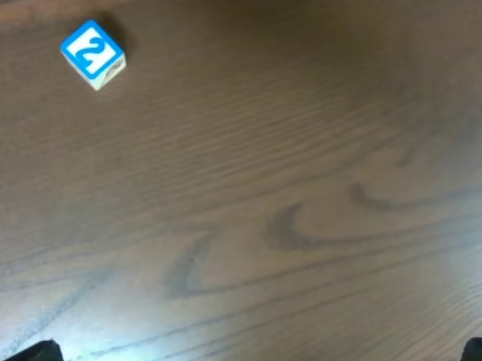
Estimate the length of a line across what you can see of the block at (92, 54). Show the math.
Real span ≈ 3.1 cm
Endpoints: (76, 69), (111, 39)
Span in pixels = √((111 - 76)² + (69 - 39)²) = 46 px
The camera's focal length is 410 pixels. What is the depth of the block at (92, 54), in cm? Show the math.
Distance from the camera = focal length · real span / span in pixels = 410 · 3.1 / 46 = 27.6 cm
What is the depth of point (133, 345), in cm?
31.9
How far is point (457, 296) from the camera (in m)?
0.392
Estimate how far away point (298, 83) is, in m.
0.335
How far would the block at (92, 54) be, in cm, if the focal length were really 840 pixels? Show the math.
Distance from the camera = focal length · real span / span in pixels = 840 · 3.1 / 46 = 56.6 cm
